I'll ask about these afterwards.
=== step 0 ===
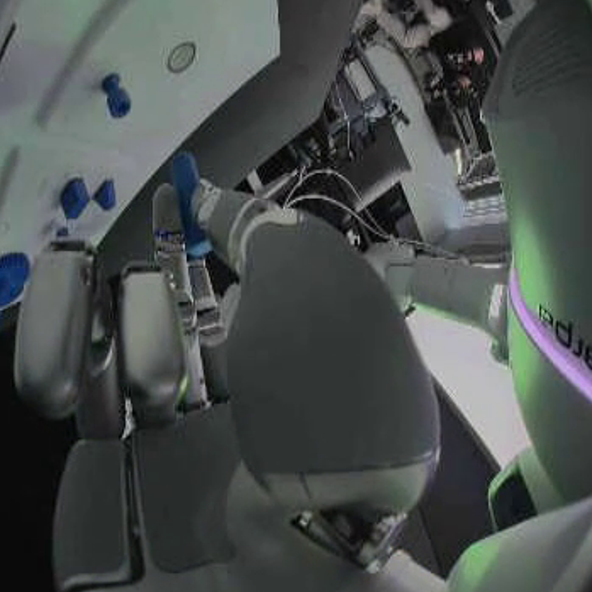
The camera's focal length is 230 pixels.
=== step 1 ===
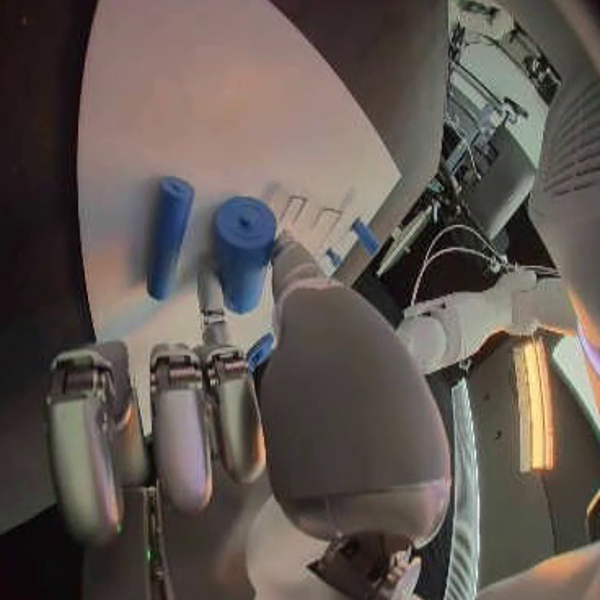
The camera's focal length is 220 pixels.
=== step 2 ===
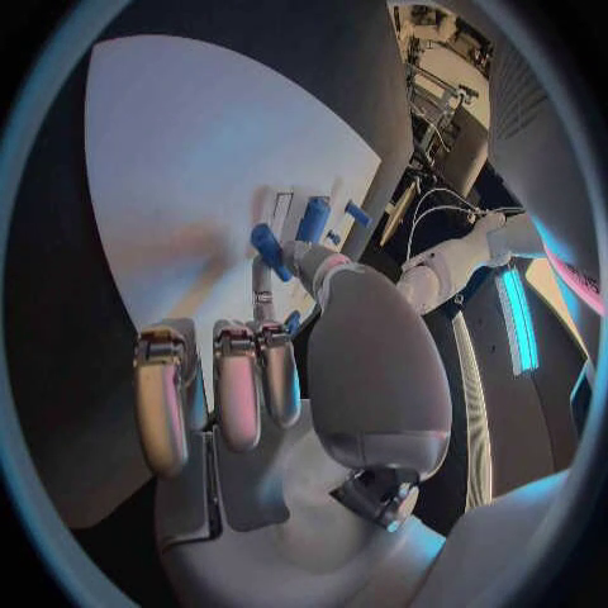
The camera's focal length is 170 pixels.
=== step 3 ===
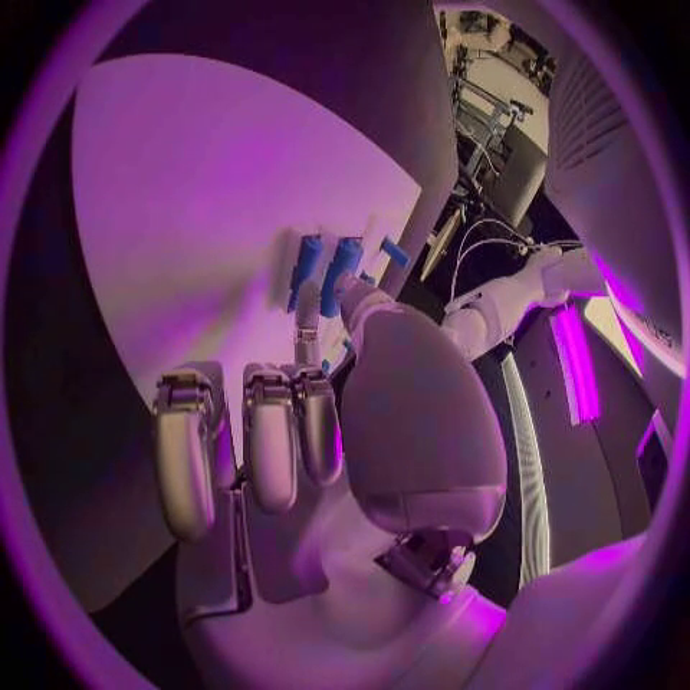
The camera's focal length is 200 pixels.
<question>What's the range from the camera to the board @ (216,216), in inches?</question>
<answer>2.8 inches</answer>
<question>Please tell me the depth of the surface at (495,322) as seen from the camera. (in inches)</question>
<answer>12.4 inches</answer>
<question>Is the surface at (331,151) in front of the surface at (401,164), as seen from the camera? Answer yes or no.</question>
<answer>yes</answer>
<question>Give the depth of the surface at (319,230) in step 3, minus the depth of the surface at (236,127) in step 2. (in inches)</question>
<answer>2.6 inches</answer>
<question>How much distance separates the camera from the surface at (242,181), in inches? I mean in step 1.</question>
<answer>4.2 inches</answer>
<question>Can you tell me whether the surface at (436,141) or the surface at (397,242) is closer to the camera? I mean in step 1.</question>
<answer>the surface at (436,141)</answer>
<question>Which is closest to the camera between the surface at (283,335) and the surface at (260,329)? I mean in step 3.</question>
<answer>the surface at (260,329)</answer>
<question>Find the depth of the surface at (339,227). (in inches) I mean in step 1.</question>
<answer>9.9 inches</answer>
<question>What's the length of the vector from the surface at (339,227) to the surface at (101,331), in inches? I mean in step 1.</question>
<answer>9.4 inches</answer>
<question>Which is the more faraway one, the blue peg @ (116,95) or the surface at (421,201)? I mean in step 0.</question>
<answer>the surface at (421,201)</answer>
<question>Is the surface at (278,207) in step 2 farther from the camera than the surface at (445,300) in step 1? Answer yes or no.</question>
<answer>no</answer>
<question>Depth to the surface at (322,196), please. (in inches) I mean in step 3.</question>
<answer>4.6 inches</answer>
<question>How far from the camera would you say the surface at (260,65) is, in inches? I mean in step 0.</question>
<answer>7.0 inches</answer>
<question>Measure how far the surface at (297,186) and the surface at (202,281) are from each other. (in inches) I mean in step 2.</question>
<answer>4.0 inches</answer>
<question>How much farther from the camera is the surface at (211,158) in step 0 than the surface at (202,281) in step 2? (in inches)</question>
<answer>7.5 inches</answer>
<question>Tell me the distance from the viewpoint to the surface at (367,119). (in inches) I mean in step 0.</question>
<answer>54.3 inches</answer>
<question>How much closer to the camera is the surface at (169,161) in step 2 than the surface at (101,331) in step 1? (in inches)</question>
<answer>1.4 inches</answer>
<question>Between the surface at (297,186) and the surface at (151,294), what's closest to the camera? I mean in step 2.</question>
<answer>the surface at (151,294)</answer>
